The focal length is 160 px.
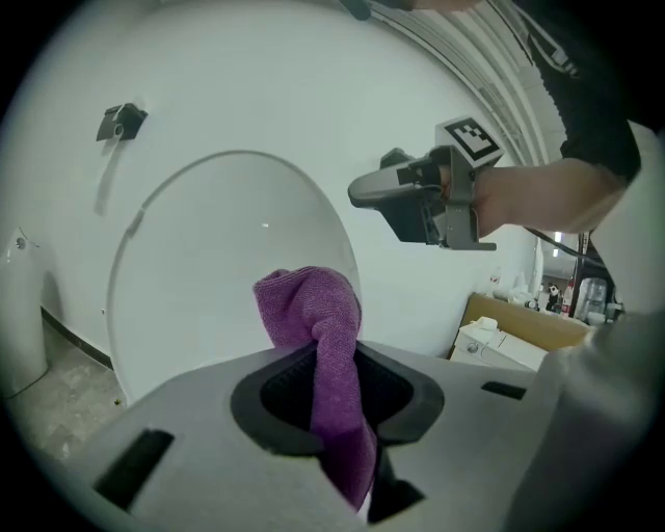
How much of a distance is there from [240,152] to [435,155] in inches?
9.56

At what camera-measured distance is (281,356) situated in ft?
0.267

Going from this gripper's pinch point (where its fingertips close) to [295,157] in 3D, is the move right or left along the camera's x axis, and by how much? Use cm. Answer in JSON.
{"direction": "left", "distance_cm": 12.0}

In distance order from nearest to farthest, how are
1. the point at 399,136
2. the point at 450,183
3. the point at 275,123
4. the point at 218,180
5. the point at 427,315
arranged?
the point at 450,183, the point at 218,180, the point at 275,123, the point at 399,136, the point at 427,315

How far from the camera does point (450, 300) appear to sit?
2.487 ft

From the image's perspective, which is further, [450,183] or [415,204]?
[415,204]

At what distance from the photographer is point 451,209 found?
14.0 centimetres

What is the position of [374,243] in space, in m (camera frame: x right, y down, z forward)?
(0.156, -0.080, 0.552)

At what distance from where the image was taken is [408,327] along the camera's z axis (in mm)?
671

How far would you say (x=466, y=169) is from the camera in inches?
4.61

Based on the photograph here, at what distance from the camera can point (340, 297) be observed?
10.5 centimetres

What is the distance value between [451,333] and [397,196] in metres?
1.088

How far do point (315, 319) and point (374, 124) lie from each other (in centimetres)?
74.0

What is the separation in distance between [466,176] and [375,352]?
0.611 feet

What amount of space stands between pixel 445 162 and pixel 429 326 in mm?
842

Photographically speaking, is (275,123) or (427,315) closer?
(275,123)

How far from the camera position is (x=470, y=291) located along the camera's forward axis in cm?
83.0

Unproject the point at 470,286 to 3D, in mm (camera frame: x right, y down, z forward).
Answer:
(901, 134, 821)

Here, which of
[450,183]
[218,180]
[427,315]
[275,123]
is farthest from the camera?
[427,315]

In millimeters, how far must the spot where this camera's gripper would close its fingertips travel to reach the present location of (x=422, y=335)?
826

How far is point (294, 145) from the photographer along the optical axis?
1.388 feet

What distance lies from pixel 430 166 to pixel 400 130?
65.4cm

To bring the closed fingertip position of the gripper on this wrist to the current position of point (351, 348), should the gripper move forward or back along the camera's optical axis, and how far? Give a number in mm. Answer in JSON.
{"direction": "back", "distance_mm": 21}

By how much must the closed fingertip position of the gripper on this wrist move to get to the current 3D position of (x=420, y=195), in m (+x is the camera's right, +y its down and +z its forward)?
(0.096, -0.135, 0.050)

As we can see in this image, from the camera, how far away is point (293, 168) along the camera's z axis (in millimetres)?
198

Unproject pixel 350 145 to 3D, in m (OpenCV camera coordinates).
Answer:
(0.069, -0.426, 0.477)

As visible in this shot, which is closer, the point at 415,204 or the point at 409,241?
the point at 415,204
